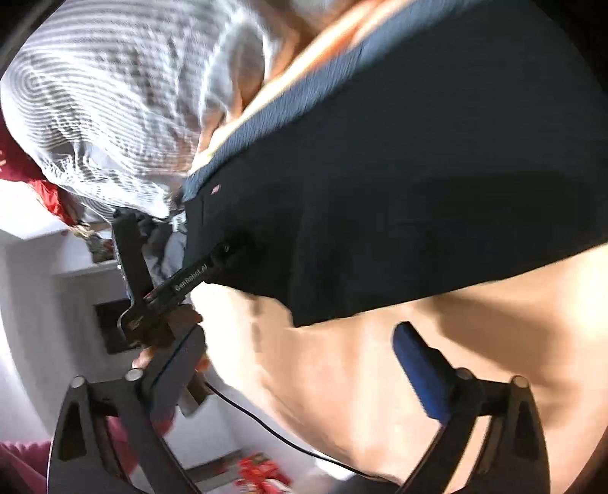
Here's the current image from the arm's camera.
closer one? the point at (282, 83) / the point at (162, 190)
A) the point at (282, 83)
B) the point at (162, 190)
A
how far away is the point at (452, 358) from the camera in this shot
A) 0.08 m
B) 0.12 m
C) 0.06 m
D) 0.17 m
B
How far is the point at (429, 173) from where the picture was taken?
A) 0.18 m
B) 0.07 m
C) 0.04 m
D) 0.11 m
D
Please tell me the depth of the point at (153, 228) as seen from the camera.
A) 0.65 m
B) 2.03 m
C) 1.15 m
D) 0.37 m
A
How far does the camera sit from the point at (278, 377)?
A) 0.26 m
B) 0.44 m
C) 0.72 m
D) 0.16 m
A
What's the distance from my viewpoint to the point at (443, 178)?
A) 0.11 m
B) 0.22 m
C) 0.03 m
D) 0.05 m
A
The point at (429, 173) to the point at (452, 358), how far?
A) 0.11 m
B) 0.24 m
C) 0.16 m
A
